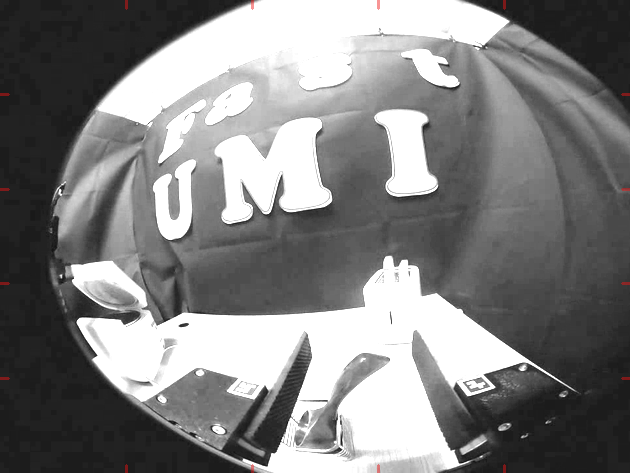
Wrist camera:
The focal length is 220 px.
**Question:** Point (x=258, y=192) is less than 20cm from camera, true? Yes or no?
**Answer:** No

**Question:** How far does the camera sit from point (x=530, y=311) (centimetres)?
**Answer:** Around 35.1cm

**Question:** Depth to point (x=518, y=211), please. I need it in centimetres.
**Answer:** Around 39.8cm

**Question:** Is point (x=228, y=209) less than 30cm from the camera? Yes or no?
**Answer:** No

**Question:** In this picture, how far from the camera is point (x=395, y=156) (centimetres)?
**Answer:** Around 52.1cm

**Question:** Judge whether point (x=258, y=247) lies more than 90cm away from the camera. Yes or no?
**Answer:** No

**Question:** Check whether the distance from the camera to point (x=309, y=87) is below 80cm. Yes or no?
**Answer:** Yes

